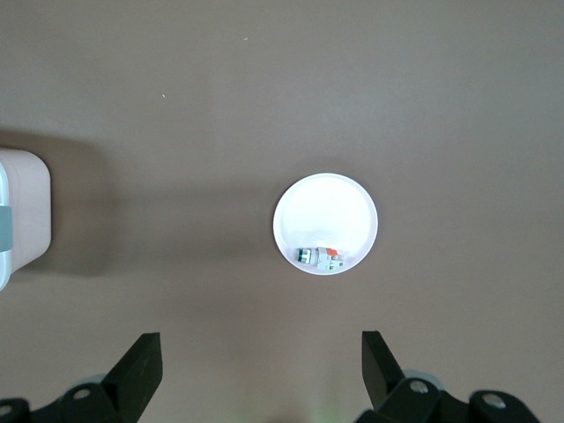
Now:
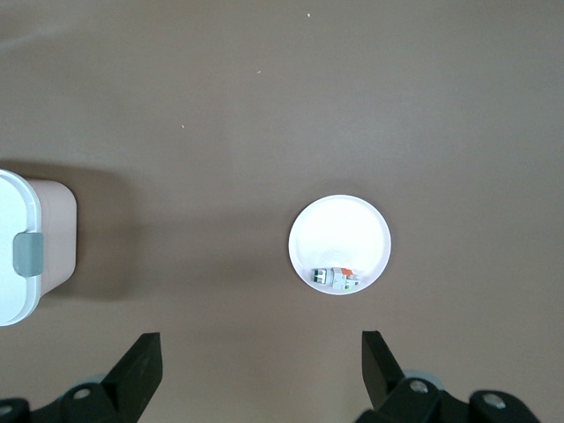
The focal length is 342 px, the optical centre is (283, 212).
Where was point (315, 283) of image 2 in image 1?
[300, 263]
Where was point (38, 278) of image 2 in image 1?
[7, 253]
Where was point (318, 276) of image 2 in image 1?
[302, 256]
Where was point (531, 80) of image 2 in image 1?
[532, 58]
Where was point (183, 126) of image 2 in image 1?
[164, 95]
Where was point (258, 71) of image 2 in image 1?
[245, 38]
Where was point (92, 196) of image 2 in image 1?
[66, 168]
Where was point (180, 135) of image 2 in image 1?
[160, 104]
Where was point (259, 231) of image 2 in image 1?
[243, 208]
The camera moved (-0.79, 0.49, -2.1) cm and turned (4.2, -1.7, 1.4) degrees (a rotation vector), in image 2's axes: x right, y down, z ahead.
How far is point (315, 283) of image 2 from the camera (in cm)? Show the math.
In image 1: (300, 263)
Lens distortion: small
Corrected for the turn = (300, 263) rotated by (-4.2, 1.7, -1.4) degrees = (312, 289)
Disparity in y = 289 - 283 = 6 px, too small to triangulate
Estimated depth: about 62.9 cm
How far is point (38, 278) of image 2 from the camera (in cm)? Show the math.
In image 1: (7, 253)
Lens distortion: small
Corrected for the turn = (7, 253) rotated by (-4.2, 1.7, -1.4) degrees = (22, 284)
Disparity in x = 22 - 38 = -16 px
Pixels from centre = 22 - 283 = -261 px
Depth = (focal length * move right - pixels from centre * move ahead) / disparity = (342 * (-0.79) - (-261) * (-2.1)) / (-16) = (-270.18 - 548.1) / (-16) = -818.28 / (-16) = 51.1 cm
